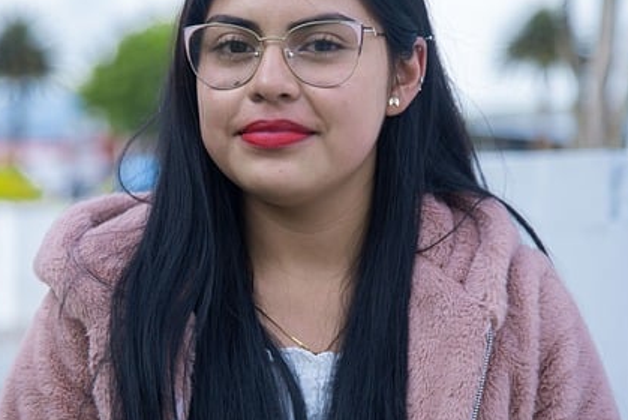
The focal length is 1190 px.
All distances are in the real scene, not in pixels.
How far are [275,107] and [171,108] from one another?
1.22ft

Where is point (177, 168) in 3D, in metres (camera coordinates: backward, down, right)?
(-2.51, -0.09, -0.29)

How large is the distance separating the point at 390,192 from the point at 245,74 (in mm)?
472

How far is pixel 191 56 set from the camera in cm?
235

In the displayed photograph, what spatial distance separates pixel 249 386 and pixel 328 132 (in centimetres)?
52

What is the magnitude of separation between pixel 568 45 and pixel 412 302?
1150 centimetres

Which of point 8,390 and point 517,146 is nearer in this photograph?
point 8,390

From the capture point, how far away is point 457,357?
229cm

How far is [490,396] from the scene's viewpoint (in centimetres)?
226

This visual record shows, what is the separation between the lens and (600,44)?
11.3 metres

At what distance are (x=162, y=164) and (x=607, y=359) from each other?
2.07m

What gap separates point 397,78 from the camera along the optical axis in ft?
8.06

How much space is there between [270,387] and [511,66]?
50347 mm

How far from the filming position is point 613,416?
2.32 metres

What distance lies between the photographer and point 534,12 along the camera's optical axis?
170 feet

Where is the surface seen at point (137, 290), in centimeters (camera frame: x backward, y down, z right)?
(-236, 16, -35)

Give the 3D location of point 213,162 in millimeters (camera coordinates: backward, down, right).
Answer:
(-2521, -100, -213)

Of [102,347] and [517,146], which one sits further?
[517,146]

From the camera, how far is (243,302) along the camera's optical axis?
8.00 ft

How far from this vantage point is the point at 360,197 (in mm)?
2553
